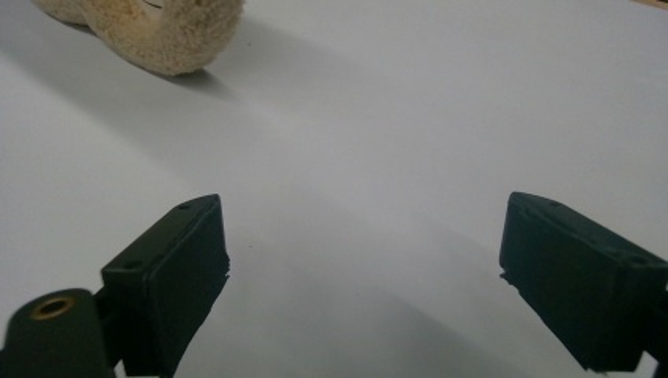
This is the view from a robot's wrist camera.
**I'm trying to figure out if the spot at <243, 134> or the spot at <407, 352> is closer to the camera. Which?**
spot at <407, 352>

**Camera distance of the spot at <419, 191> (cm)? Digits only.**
16.0

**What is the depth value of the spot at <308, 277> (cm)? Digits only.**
12.9

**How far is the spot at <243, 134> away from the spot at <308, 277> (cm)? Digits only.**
8.4

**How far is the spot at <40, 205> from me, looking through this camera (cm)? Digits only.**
13.8

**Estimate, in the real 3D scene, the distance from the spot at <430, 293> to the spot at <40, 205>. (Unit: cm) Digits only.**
16.0

